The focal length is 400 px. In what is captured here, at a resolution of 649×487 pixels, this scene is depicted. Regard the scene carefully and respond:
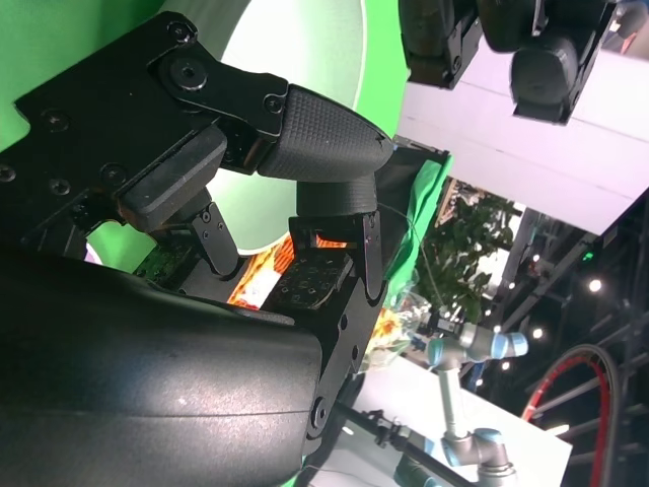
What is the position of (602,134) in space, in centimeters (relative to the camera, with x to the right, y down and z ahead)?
(141.0, -55.9, 201.3)

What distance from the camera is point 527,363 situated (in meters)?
5.150

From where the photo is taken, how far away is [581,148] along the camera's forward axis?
6.947ft

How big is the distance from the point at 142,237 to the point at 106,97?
0.850ft

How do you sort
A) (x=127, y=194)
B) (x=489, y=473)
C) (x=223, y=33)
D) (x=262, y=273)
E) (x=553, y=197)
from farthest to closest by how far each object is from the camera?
(x=553, y=197)
(x=489, y=473)
(x=262, y=273)
(x=223, y=33)
(x=127, y=194)

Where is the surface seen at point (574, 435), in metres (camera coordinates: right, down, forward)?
(2.683, 2.123, 4.275)

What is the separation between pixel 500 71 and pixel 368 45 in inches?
72.66

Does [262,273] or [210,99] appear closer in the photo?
[210,99]

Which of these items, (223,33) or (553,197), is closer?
(223,33)

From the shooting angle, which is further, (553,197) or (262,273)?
(553,197)

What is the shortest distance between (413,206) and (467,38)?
90.7 cm

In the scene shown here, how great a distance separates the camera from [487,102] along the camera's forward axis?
2.217 meters

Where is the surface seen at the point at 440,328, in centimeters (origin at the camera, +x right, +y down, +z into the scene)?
(33.2, 25.8, 118.3)

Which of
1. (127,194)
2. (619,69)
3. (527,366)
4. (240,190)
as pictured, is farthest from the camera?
(527,366)

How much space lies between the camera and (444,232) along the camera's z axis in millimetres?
4092

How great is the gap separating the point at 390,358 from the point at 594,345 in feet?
14.418

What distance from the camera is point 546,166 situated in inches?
89.84

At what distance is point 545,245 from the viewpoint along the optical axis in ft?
16.702

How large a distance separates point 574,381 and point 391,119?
5.043 metres

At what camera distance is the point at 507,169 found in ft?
7.964

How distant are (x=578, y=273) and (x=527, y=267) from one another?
1.986 feet

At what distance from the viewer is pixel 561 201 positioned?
2.378 metres

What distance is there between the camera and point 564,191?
7.632 feet
